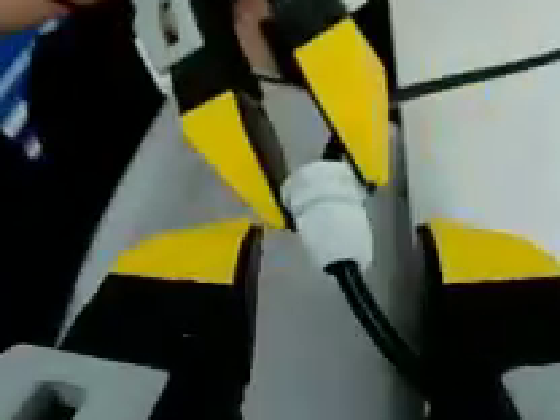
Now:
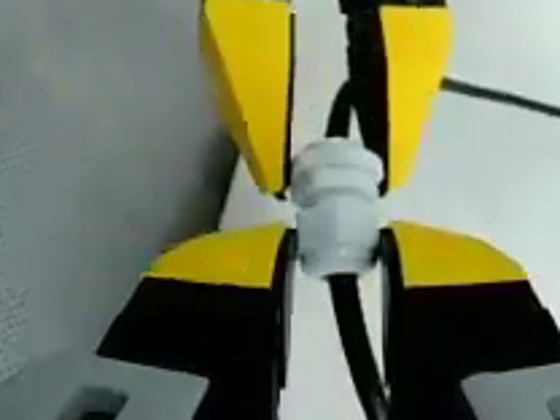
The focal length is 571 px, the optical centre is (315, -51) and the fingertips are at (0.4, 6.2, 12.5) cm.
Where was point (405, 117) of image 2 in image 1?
[349, 120]
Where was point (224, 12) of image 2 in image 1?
[194, 124]
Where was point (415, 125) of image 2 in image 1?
[364, 121]
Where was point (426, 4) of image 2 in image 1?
[328, 27]
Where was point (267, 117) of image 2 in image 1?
[255, 183]
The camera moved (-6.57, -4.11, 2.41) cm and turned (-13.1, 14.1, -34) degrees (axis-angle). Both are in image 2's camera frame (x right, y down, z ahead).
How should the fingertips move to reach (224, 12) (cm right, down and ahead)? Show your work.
Match in image 1: (194, 124)
Lens distortion: small
Without the rotation = (194, 124) rotated by (13.1, -14.1, 34) degrees = (2, -140)
Disparity in x = 2 - 224 = -222 px
Pixels from centre = 2 - 315 = -313 px
Depth = (focal length · move right - pixels from centre · move ahead) / disparity = (571 · (-6.57) - (-313) · 2.41) / (-222) = (-3751.47 - (-754.33)) / (-222) = -2997.14 / (-222) = 13.5 cm
Right of the camera = (x - centre x) · depth / focal length = (224 - 315) · 13.5 / 571 = -2.2 cm
Down from the camera = (y - centre y) · depth / focal length = (12 - (-51)) · 13.5 / 571 = 1.5 cm
From the fingertips = (right, down, depth) - fingertips = (-2.2, 1.5, 13.5) - (0.4, 6.2, 12.5) = (-2.6, -4.7, 1.0) cm
Between the fingers? no
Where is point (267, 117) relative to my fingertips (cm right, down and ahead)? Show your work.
Match in image 1: (255, 183)
Lens distortion: noticeable, but triangulation still works here
Without the rotation = (255, 183) rotated by (13.1, -14.1, 34) degrees = (32, -55)
Disparity in x = 32 - 267 = -235 px
Pixels from centre = 32 - 315 = -283 px
Depth = (focal length · move right - pixels from centre · move ahead) / disparity = (571 · (-6.57) - (-283) · 2.41) / (-235) = (-3751.47 - (-682.03)) / (-235) = -3069.44 / (-235) = 13.1 cm
Right of the camera = (x - centre x) · depth / focal length = (267 - 315) · 13.1 / 571 = -1.1 cm
Down from the camera = (y - centre y) · depth / focal length = (117 - (-51)) · 13.1 / 571 = 3.9 cm
From the fingertips = (right, down, depth) - fingertips = (-1.1, 3.9, 13.1) - (0.4, 6.2, 12.5) = (-1.5, -2.3, 0.6) cm
Between the fingers? no
